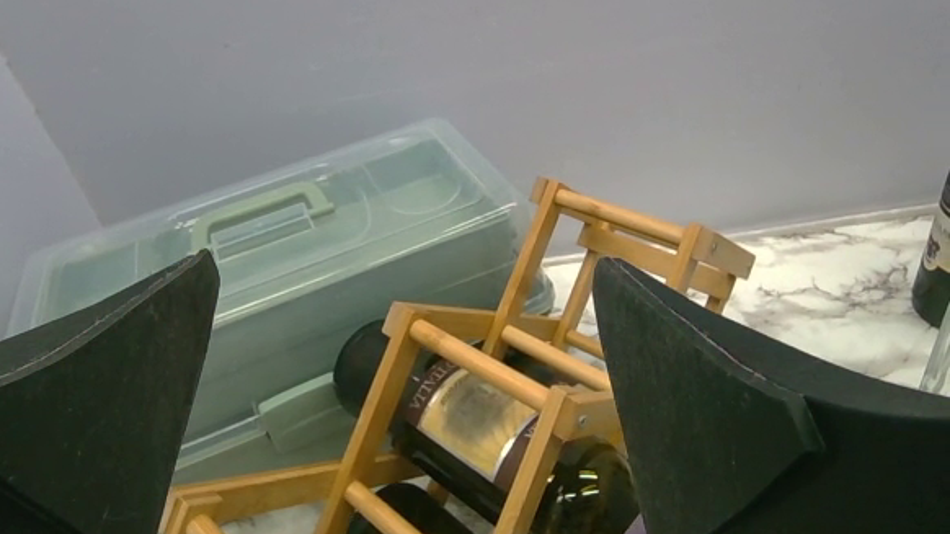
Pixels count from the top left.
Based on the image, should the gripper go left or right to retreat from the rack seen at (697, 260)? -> Left
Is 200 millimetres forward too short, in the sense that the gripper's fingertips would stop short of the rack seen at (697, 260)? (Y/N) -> N
